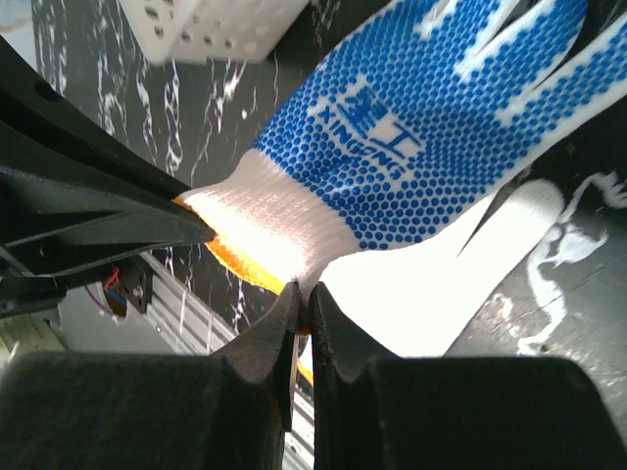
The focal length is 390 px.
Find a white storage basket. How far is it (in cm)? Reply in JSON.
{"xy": [192, 31], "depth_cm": 19.7}
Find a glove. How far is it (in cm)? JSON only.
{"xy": [434, 103], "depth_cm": 16.5}
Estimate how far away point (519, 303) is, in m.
0.192
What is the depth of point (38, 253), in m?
0.163
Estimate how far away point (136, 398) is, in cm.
3.1
